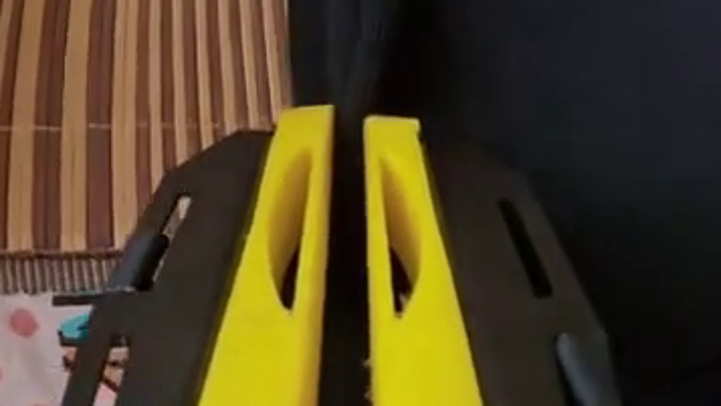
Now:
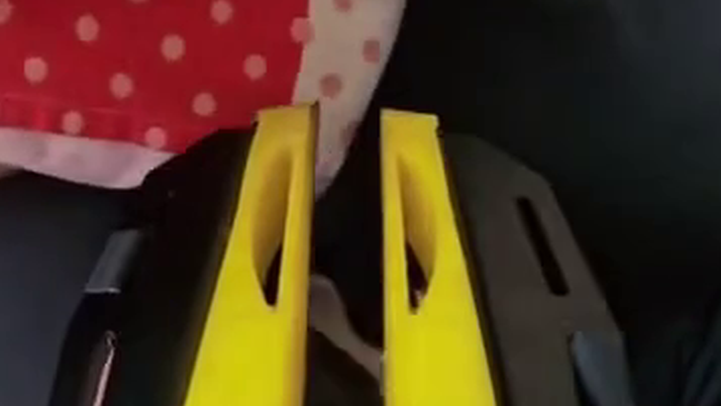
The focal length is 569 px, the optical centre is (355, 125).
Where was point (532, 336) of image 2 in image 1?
on the gripper
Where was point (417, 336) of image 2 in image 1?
moved
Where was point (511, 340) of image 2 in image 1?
on the gripper
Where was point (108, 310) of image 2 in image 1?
on the gripper
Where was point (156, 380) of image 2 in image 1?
on the gripper
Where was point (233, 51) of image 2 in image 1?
out of view
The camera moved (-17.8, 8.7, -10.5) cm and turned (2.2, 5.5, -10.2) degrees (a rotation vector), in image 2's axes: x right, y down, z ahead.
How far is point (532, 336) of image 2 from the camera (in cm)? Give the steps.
Same point in image 1: it moves with the camera, so can't triangulate
Estimated depth: about 7.6 cm
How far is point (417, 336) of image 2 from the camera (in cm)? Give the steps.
Same point in image 1: it moved, so can't triangulate
Estimated depth: about 7.7 cm
